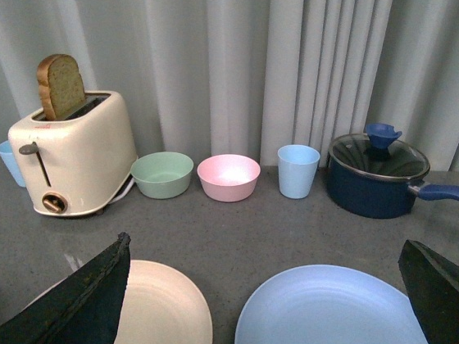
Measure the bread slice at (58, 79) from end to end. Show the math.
Actual size ≈ 9.3 cm
Endpoints: (52, 55), (67, 113)
Size in pixels = √((67 - 52)² + (113 - 55)²) = 60 px
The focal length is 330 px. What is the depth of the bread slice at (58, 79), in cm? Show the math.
Depth = focal length × actual size / size in pixels = 330 × 9.3 / 60 = 51.2 cm
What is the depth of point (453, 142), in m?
0.67
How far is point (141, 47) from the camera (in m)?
0.62
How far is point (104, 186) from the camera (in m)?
0.55
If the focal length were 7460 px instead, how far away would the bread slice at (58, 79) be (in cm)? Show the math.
Depth = focal length × actual size / size in pixels = 7460 × 9.3 / 60 = 1156.3 cm
